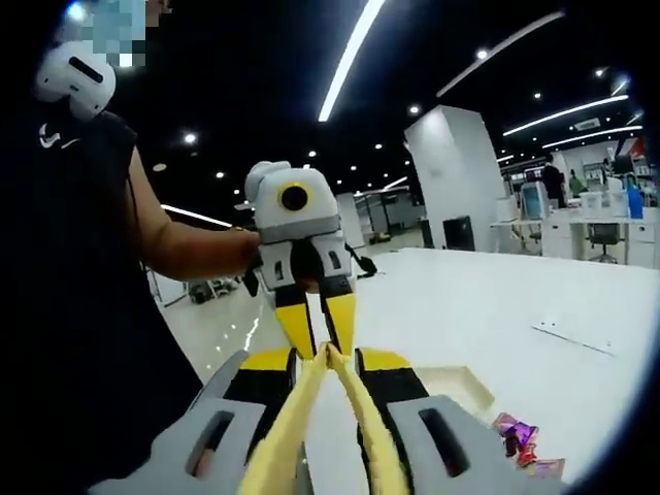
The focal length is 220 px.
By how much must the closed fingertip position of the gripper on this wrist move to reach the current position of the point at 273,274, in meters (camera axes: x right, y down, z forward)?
(-0.055, -0.037, 0.051)

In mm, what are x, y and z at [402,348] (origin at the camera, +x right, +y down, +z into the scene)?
(202, 249, 509)

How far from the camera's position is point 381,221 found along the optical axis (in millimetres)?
5903

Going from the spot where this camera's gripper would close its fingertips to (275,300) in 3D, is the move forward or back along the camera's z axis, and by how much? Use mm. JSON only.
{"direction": "forward", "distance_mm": 29}

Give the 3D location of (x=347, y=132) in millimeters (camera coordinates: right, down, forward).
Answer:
(380, -2152, 3458)

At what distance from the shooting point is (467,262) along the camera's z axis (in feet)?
3.419

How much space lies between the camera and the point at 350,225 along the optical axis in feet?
19.707

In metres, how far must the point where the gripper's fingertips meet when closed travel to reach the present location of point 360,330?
0.592

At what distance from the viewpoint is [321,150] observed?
400.3 cm

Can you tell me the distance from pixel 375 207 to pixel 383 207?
323mm

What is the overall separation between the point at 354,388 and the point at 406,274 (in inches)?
46.49

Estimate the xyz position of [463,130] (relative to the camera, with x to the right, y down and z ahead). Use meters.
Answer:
(1.972, -1.758, 2.294)

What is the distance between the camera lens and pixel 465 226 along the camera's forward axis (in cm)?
243.7

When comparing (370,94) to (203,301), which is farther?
(203,301)

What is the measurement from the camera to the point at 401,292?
918 millimetres

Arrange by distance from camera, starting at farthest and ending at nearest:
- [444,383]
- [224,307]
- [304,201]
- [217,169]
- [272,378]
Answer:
[224,307] > [217,169] > [444,383] > [304,201] > [272,378]

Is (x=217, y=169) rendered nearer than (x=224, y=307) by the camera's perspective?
Yes

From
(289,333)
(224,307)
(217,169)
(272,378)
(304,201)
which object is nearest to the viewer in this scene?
(272,378)

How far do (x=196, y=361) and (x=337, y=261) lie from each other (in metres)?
2.912

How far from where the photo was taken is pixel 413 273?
3.777 ft

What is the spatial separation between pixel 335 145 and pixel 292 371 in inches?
173.64

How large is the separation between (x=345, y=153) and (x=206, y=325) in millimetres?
4501

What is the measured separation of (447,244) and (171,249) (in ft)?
10.012

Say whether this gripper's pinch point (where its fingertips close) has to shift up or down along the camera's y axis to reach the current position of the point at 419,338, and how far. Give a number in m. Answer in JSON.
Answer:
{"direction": "down", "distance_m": 0.179}

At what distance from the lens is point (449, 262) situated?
1152 millimetres

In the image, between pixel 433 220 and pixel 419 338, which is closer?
pixel 419 338

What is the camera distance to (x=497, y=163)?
2442 millimetres
